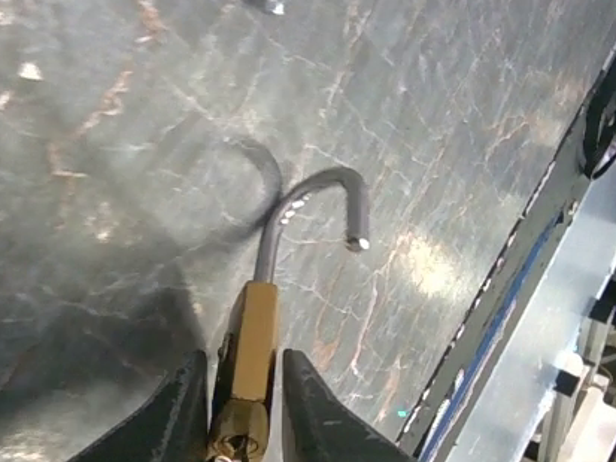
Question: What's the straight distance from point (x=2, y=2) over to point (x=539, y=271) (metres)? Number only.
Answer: 0.45

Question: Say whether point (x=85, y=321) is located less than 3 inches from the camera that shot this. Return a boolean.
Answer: false

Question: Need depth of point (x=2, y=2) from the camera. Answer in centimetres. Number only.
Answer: 9

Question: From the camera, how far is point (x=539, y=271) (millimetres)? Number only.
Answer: 479

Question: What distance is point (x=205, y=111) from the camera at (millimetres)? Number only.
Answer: 132

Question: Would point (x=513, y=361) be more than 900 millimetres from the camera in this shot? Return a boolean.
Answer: false

